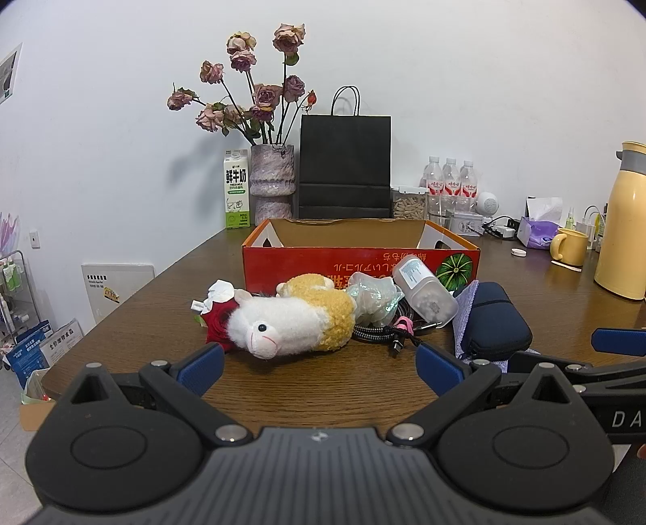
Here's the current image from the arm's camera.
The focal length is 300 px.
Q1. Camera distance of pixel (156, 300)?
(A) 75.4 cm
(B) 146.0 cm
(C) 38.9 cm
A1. C

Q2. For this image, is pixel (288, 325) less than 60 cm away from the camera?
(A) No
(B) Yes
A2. B

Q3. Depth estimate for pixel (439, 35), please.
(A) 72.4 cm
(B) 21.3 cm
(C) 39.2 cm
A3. A

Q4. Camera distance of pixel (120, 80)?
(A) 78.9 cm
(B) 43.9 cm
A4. A

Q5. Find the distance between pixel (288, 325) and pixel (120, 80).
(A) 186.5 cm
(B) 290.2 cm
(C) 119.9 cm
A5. C

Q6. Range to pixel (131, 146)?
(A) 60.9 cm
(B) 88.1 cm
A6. B

